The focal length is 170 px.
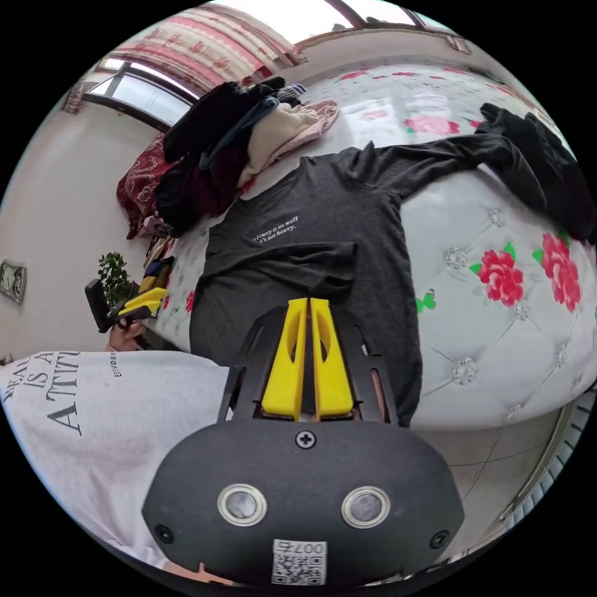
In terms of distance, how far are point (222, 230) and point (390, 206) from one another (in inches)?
21.66

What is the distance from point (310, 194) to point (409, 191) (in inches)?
9.08

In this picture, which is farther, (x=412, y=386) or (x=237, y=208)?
(x=237, y=208)

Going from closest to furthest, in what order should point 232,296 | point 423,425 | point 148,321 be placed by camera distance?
point 423,425
point 232,296
point 148,321

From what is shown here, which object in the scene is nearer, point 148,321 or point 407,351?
point 407,351

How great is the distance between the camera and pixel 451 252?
21.0 cm

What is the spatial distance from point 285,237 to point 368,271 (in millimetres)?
211

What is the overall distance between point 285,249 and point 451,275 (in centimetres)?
31.9

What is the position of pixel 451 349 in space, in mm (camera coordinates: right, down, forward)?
(213, 63, 185)

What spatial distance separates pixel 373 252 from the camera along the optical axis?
0.27 metres

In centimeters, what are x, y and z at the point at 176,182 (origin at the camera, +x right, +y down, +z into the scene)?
(-63.8, -63.0, 63.6)

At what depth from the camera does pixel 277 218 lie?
0.42 meters

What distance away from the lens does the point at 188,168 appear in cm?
59.5

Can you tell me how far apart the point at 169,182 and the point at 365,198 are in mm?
997

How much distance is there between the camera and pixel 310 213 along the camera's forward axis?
1.191 ft

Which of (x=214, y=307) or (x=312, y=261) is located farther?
(x=214, y=307)

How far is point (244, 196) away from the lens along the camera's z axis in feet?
1.95

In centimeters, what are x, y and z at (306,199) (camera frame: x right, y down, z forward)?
(1.7, -25.8, 38.5)

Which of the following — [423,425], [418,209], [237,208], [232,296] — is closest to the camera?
[423,425]

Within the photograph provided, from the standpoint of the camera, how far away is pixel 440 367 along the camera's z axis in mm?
187

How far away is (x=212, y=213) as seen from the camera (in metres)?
0.69

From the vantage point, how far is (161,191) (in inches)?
25.68

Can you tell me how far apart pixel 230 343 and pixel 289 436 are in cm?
40.6
